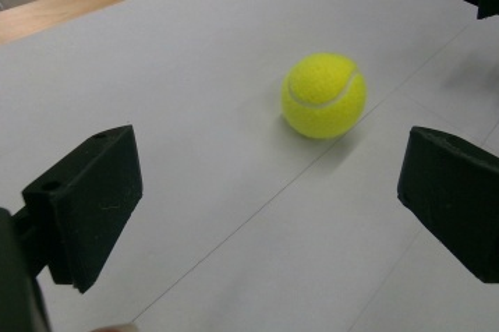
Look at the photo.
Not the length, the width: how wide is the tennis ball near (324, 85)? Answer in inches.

2.4in

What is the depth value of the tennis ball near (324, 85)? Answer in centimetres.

21.0cm

